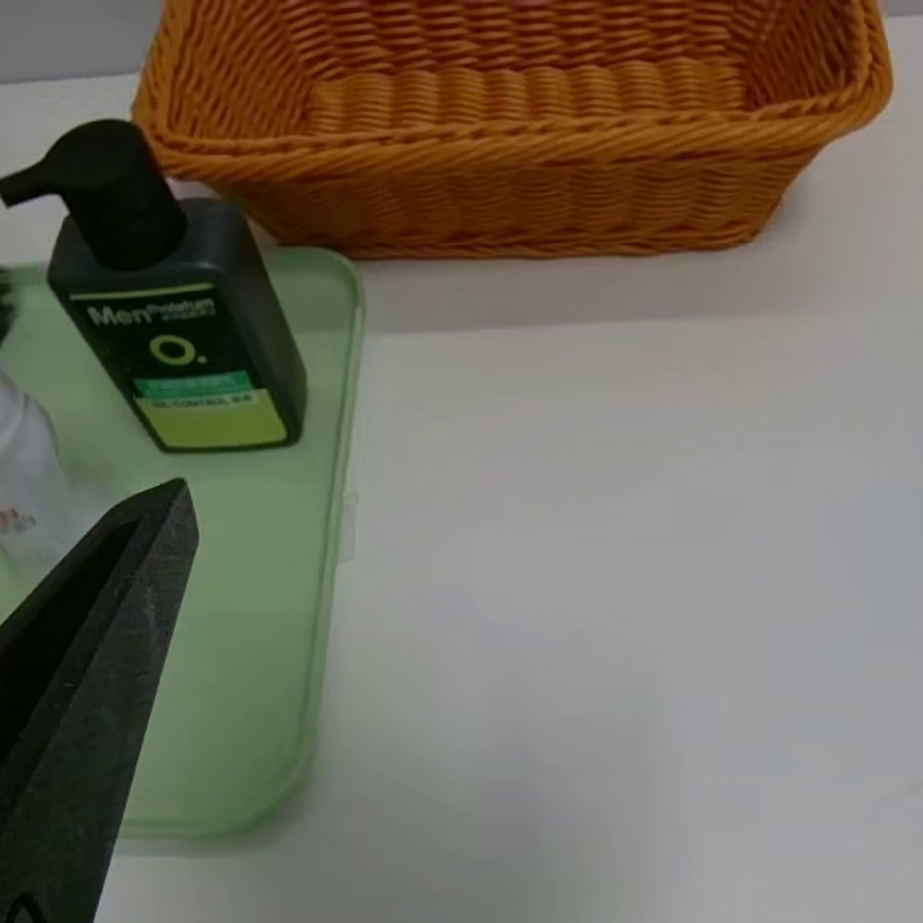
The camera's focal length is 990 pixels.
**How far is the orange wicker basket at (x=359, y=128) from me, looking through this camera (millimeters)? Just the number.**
488

